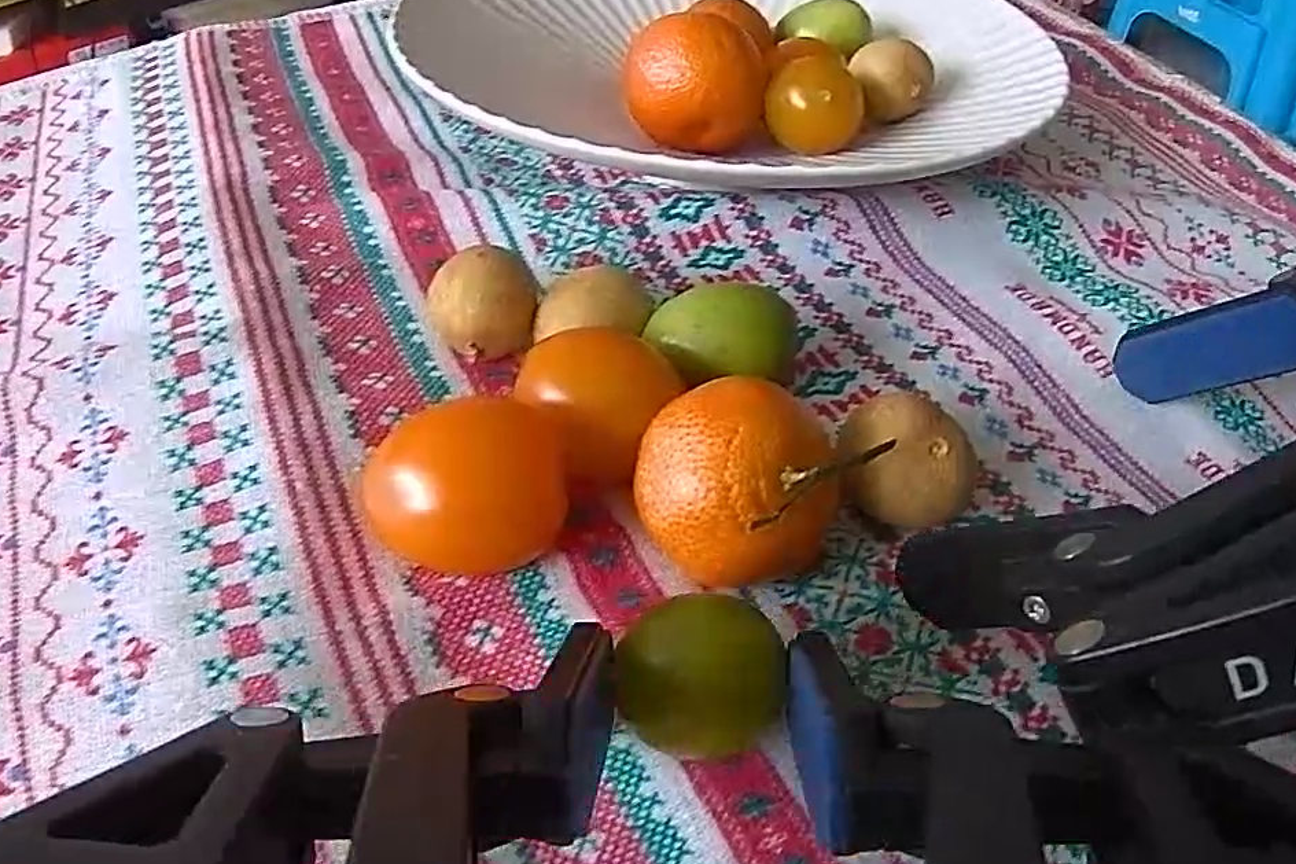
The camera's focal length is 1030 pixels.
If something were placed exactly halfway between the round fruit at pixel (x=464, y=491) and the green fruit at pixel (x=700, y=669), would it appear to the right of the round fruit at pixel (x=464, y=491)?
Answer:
yes
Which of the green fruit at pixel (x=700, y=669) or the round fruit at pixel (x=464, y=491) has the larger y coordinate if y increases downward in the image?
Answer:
the green fruit
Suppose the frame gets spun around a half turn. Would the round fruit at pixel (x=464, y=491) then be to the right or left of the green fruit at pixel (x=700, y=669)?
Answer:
right
